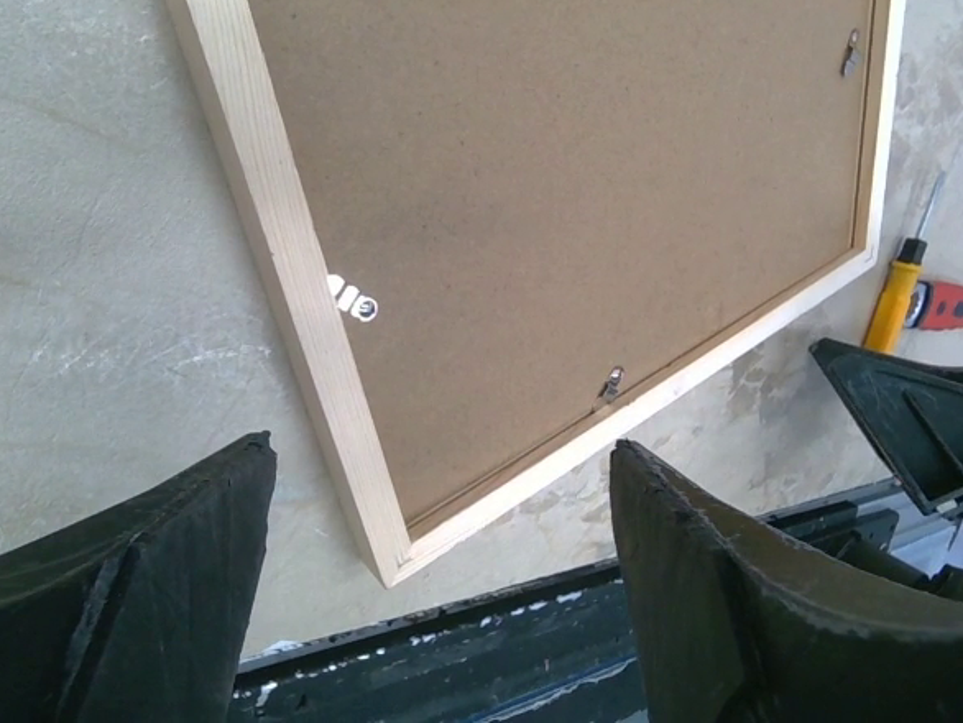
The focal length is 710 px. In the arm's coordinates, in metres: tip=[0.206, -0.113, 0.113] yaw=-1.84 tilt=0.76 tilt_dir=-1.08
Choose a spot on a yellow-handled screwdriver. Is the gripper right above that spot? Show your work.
Yellow-handled screwdriver: at (893, 304)
Where the gripper would land: (289, 333)
Error right in the picture ≈ 0.409 m
Error up in the picture ≈ -0.062 m, after correcting for the viewing angle (in raw pixels, the point is above the landing spot)
Picture right, in the arm's axes = (cos(yaw), sin(yaw)) = (cos(-1.84), sin(-1.84)) = (-0.266, -0.964)
Picture up, in the arm's axes = (-sin(yaw), cos(yaw)) = (0.964, -0.266)
Move = error right × picture right + error up × picture up = 0.409 × (-0.266, -0.964) + (-0.062) × (0.964, -0.266) = (-0.169, -0.378) m
Goal = tip + move = (0.206, -0.113) + (-0.169, -0.378) = (0.037, -0.491) m
Length of the move = √((-0.169)² + (-0.378)²) = 0.414 m
Lined up (within 0.02 m)? 0.414 ≥ 0.02, so no
